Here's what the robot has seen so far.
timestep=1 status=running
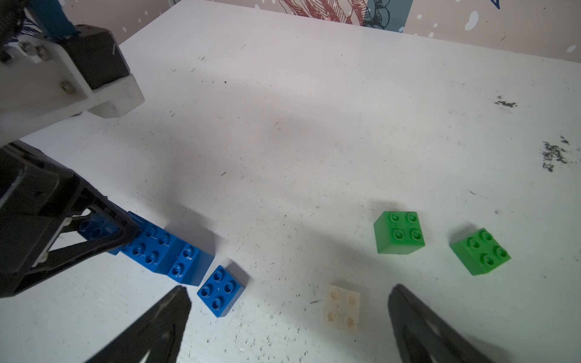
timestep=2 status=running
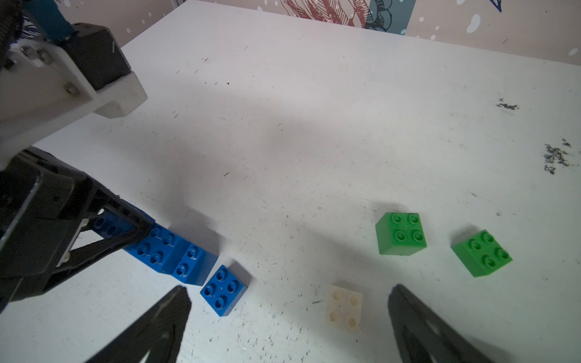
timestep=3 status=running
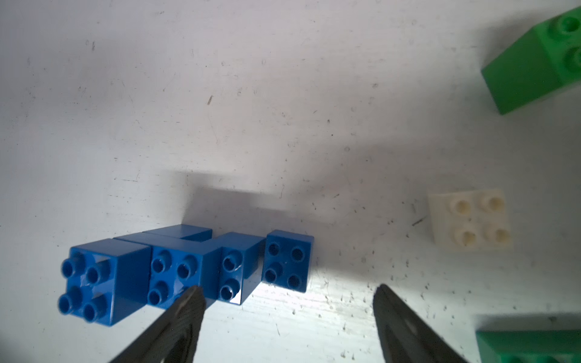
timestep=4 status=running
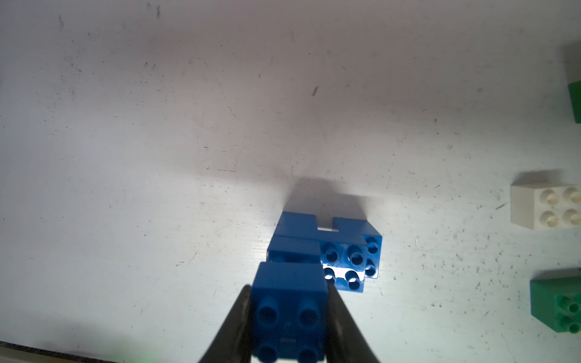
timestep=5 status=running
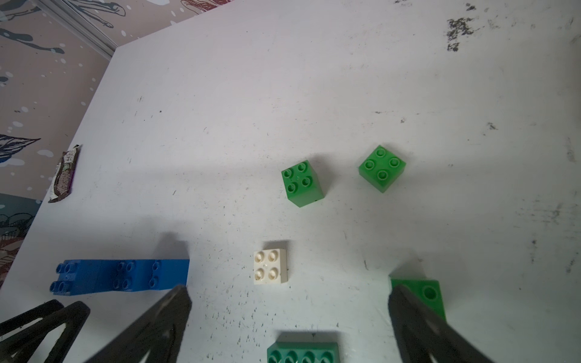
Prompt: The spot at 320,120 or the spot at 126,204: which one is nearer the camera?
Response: the spot at 320,120

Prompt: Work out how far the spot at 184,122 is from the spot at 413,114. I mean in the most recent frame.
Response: 36.7 cm

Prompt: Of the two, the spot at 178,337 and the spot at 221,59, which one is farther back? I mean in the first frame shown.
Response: the spot at 221,59

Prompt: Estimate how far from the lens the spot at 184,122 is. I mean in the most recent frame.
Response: 37.9 cm

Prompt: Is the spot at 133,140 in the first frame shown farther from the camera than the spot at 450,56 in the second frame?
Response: no

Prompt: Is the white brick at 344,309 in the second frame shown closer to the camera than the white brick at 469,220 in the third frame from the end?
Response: no

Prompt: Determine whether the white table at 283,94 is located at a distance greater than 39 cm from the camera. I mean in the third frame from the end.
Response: no

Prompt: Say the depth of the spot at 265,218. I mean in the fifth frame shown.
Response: 25.6 cm

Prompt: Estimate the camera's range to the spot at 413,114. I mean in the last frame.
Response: 23.0 cm

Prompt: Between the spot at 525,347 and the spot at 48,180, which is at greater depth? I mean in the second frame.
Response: the spot at 525,347

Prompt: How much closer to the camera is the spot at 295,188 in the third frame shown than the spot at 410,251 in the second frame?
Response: 4.9 cm

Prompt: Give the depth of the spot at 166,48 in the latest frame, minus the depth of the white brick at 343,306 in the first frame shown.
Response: 31.7 cm

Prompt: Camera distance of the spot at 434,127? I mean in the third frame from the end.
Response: 14.1 cm

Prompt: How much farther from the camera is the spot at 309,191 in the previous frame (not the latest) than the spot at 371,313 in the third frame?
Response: 4.6 cm

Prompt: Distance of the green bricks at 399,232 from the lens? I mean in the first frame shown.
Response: 19.5 cm

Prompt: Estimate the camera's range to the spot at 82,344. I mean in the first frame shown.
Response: 20.3 cm

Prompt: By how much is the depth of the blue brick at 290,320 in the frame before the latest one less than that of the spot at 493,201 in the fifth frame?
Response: 9.9 cm

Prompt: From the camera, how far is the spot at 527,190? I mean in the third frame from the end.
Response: 12.8 cm

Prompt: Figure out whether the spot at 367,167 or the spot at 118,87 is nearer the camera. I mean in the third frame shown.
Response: the spot at 367,167

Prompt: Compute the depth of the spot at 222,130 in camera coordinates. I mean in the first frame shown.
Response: 32.7 cm

